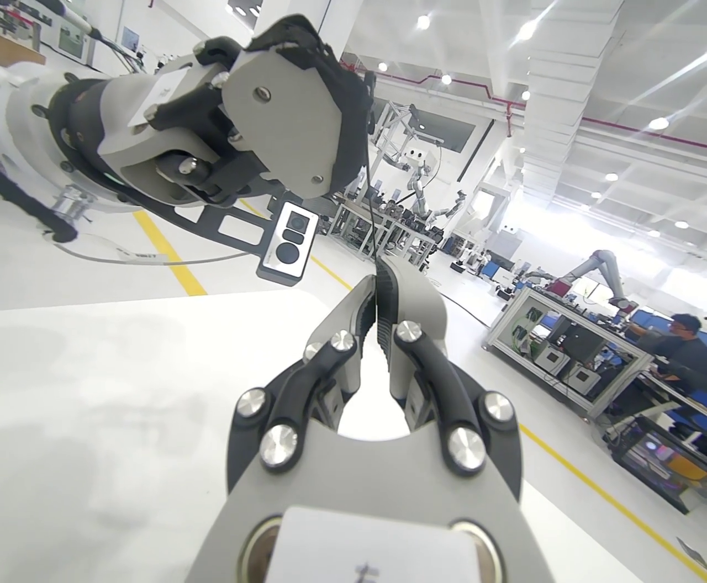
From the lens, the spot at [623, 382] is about 241 centimeters away.
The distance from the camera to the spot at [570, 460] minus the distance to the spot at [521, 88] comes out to -299 centimeters.
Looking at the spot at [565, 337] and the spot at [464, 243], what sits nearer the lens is the spot at [565, 337].
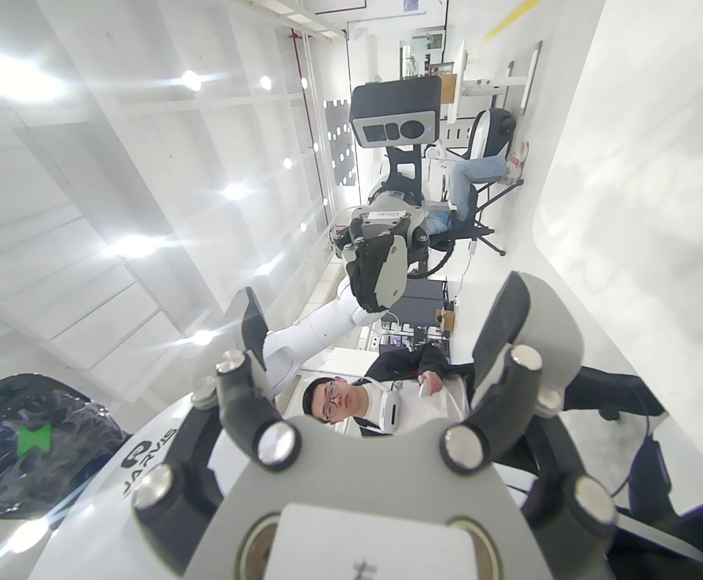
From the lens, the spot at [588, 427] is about 116 centimeters away.
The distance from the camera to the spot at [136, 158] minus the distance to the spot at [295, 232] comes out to -260 centimeters.
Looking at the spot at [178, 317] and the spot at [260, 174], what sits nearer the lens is the spot at [178, 317].
